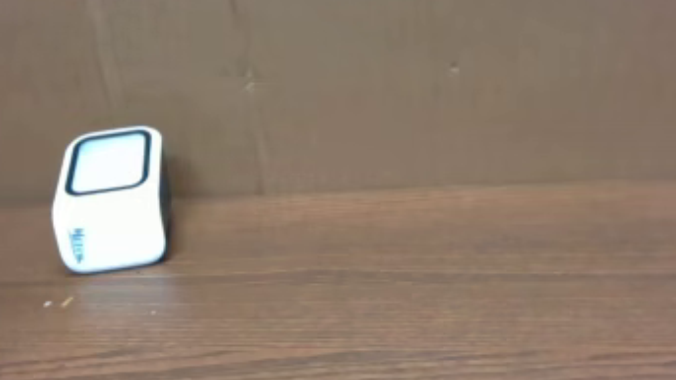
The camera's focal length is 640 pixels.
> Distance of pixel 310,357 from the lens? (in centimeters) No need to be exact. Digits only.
41
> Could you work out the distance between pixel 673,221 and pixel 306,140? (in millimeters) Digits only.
329
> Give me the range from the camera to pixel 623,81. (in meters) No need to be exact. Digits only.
0.57
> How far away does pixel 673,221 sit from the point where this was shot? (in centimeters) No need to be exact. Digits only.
53
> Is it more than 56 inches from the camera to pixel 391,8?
no
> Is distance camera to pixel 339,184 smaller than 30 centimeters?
no
